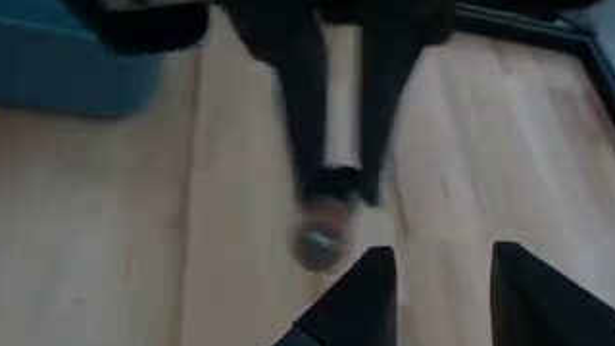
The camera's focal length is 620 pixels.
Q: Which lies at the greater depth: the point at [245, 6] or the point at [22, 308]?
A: the point at [22, 308]
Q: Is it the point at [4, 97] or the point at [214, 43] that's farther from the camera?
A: the point at [214, 43]
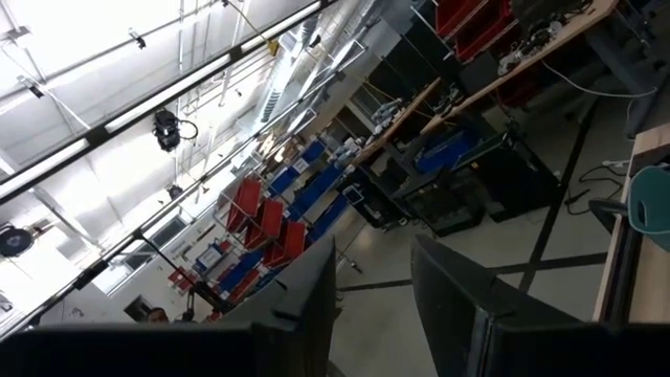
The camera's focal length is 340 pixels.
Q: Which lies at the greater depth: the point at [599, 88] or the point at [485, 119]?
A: the point at [485, 119]
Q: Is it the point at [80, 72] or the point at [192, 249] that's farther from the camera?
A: the point at [192, 249]
